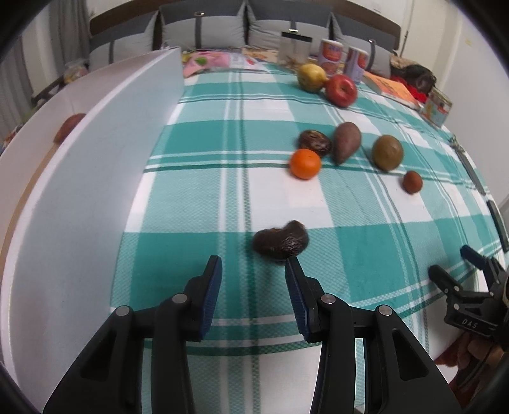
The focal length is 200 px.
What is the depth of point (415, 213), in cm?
18.8
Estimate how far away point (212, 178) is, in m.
0.20
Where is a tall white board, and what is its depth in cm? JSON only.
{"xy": [95, 175], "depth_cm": 11.3}
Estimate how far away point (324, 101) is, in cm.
32.8
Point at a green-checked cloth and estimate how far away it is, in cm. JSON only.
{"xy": [197, 242], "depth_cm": 15.9}
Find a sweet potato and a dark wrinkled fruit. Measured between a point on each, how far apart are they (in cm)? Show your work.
Sweet potato: at (346, 142), depth ≈ 20.8 cm
Dark wrinkled fruit: at (282, 242), depth ≈ 13.3 cm
Offset across the image ≈ 14.0 cm
Depth offset = 20.8 - 13.3 = 7.5 cm
Distance = √(offset across the image² + depth offset²) = √(14.0² + 7.5²) = 15.9 cm
